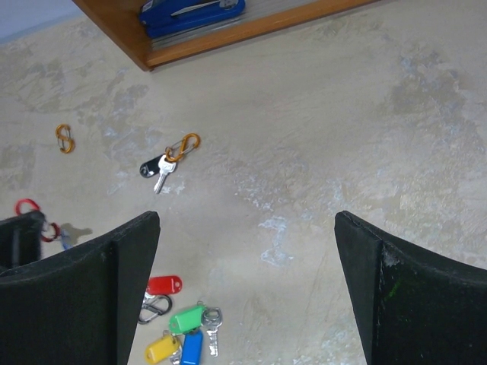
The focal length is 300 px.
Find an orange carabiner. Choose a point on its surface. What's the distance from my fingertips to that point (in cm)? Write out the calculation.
Where the fingertips would meet: pixel (246, 218), depth ≈ 15.0 cm
Orange carabiner: pixel (185, 150), depth ≈ 40.6 cm
Forward = object depth - fingertip depth = 40.6 - 15.0 = 25.6 cm
Right of the fingertips ≈ -8.5 cm
Down from the fingertips ≈ -6.5 cm
Straight-line distance = √(forward² + right² + down²) = √(25.6² + (-8.5)² + (-6.5)²) = 27.7 cm
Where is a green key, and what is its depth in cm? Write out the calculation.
Pixel: (185, 321)
Edges: (170, 328), (201, 313)
Size in the image = √((201 - 170)² + (328 - 313)²) = 34 px
Actual size ≈ 4.2 cm
Distance = focal length · actual size / size in the image = 300 · 4.2 / 34 = 37.1 cm
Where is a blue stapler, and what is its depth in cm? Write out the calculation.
Pixel: (163, 17)
Edges: (139, 19), (228, 19)
Size in the image = 228 - 139 = 89 px
Actual size ≈ 12.7 cm
Distance = focal length · actual size / size in the image = 300 · 12.7 / 89 = 42.8 cm
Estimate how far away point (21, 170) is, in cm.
47.2
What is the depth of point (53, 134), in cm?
47.2
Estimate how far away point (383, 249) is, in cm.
9.7
